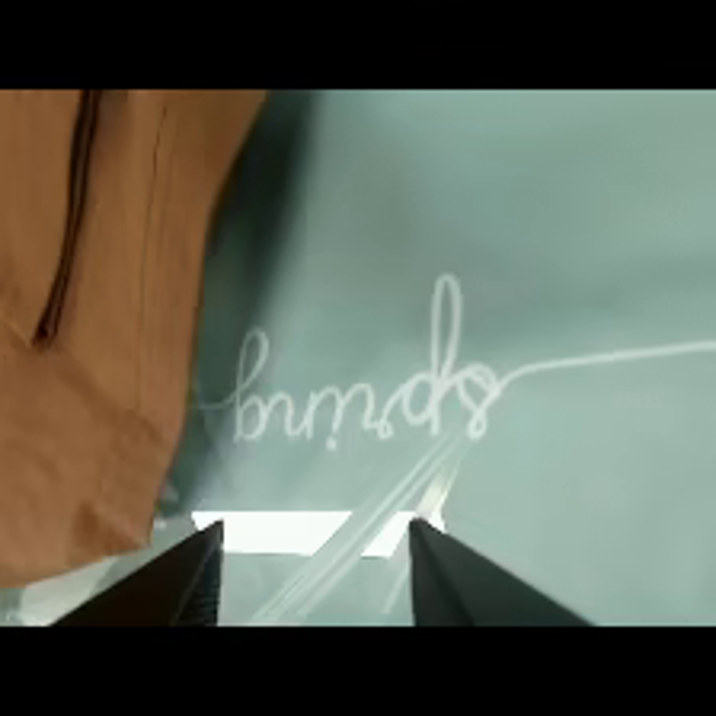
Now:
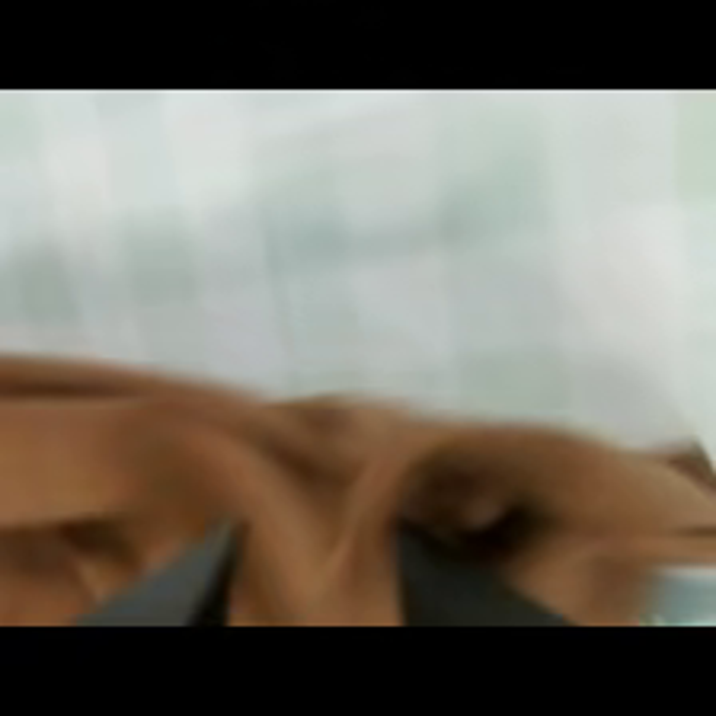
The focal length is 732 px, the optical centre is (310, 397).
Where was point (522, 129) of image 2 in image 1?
out of view
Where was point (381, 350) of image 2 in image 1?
out of view
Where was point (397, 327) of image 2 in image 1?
out of view
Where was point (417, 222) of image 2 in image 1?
out of view
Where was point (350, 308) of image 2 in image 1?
out of view
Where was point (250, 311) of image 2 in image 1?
out of view
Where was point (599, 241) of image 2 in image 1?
out of view
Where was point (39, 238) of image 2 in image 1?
out of view
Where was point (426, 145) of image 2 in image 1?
out of view
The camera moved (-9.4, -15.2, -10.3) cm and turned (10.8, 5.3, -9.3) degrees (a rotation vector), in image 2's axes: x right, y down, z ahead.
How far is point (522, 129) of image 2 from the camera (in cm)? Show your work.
Same point in image 1: out of view, so can't triangulate
Depth ≈ 24.9 cm
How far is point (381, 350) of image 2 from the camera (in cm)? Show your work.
Same point in image 1: out of view, so can't triangulate
Depth ≈ 29.5 cm
